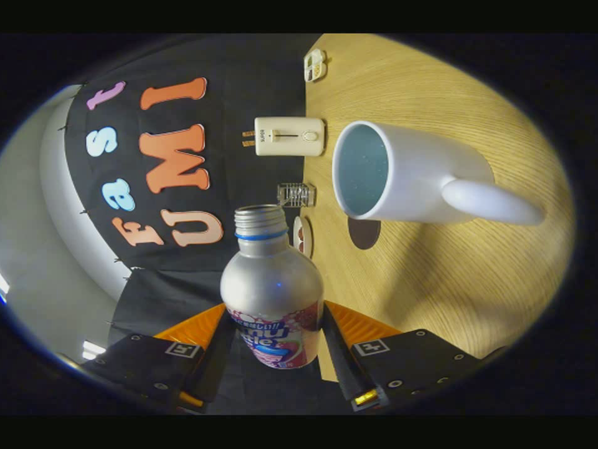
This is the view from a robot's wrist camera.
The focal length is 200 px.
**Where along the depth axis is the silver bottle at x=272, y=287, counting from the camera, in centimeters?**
It's 9.9 centimeters away.

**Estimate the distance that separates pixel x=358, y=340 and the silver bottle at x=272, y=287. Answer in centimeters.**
roughly 5.6 centimeters

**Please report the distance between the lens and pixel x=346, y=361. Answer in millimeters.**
The camera is 70 millimeters from pixel x=346, y=361.

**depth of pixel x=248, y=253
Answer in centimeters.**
Depth: 10.7 centimeters.

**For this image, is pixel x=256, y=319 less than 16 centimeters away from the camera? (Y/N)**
Y

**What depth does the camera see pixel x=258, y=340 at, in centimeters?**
It's roughly 10.6 centimeters from the lens.

